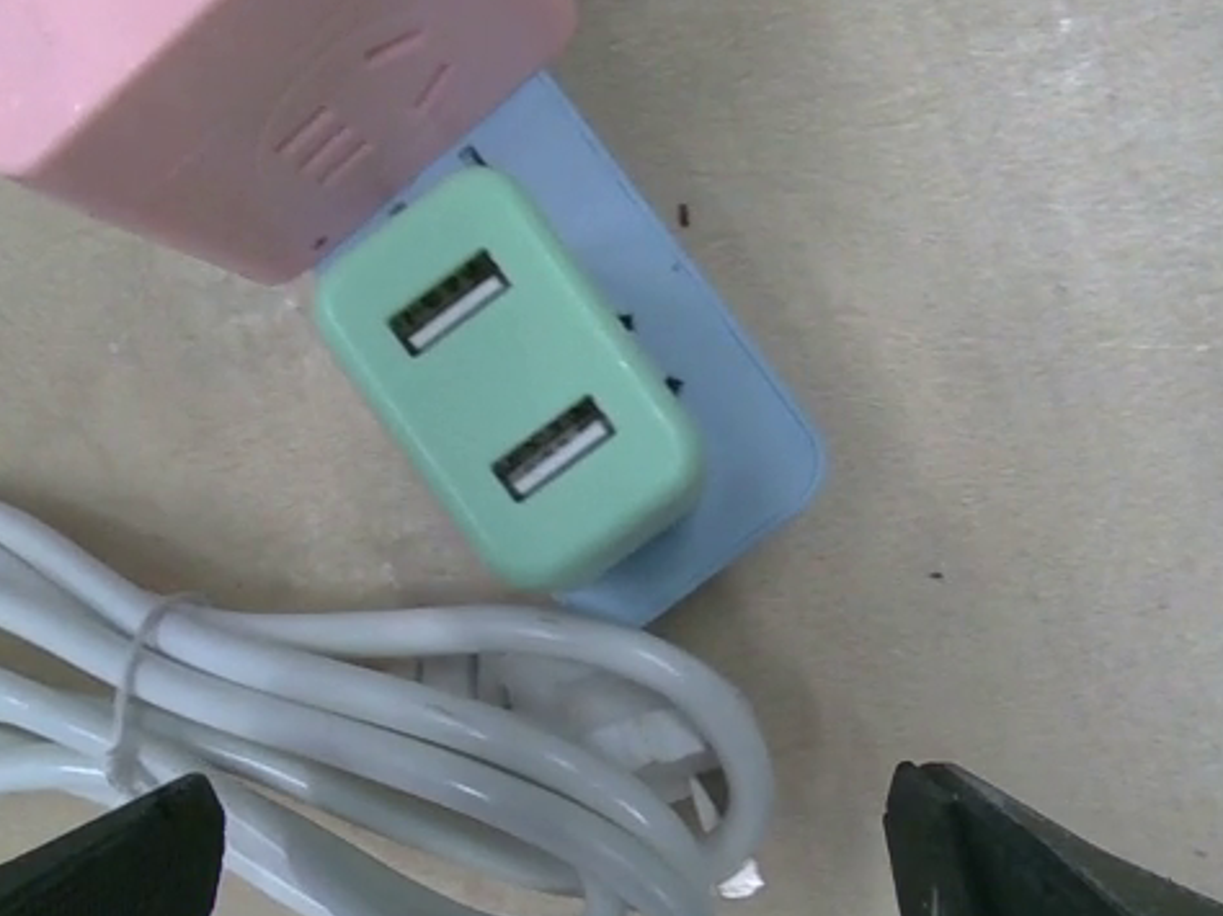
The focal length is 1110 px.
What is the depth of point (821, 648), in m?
0.18
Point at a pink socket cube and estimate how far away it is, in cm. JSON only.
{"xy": [215, 104], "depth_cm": 11.1}
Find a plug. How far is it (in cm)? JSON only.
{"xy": [504, 372], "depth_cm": 11.0}
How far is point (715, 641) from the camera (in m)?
0.18
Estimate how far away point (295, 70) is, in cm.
11.4
